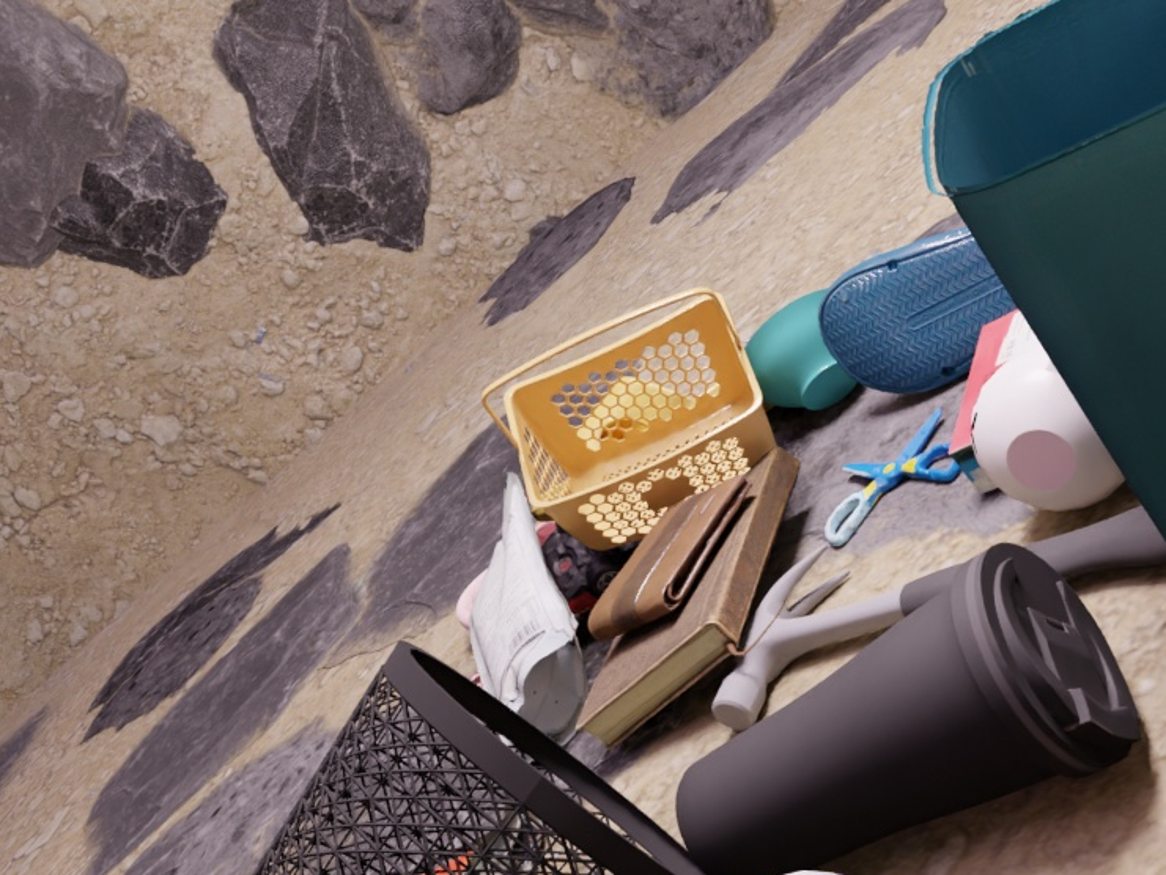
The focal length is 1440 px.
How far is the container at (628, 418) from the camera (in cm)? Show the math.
Edges: (522, 477), (753, 367)
Actual size parallel to the image plane ≈ 18.7 cm
Apparent size = √((753 − 522)² + (477 − 367)²) = 256 px
Distance = focal length × actual size ÷ apparent size = 1440 × 18.7 ÷ 256 = 105.2 cm
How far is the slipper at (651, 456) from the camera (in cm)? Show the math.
Edges: (523, 485), (763, 395)
Actual size parallel to the image plane ≈ 21.5 cm
Apparent size = √((763 − 523)² + (485 − 395)²) = 256 px
Distance = focal length × actual size ÷ apparent size = 1440 × 21.5 ÷ 256 = 120.9 cm
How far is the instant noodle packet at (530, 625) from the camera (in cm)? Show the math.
Edges: (504, 492), (576, 728)
Actual size parallel to the image plane ≈ 19.3 cm
Apparent size = √((576 − 504)² + (728 − 492)²) = 247 px
Distance = focal length × actual size ÷ apparent size = 1440 × 19.3 ÷ 247 = 112.5 cm
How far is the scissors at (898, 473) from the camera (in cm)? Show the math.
Edges: (823, 528), (949, 452)
Actual size parallel to the image plane ≈ 9.9 cm
Apparent size = √((949 − 823)² + (528 − 452)²) = 147 px
Distance = focal length × actual size ÷ apparent size = 1440 × 9.9 ÷ 147 = 97.0 cm
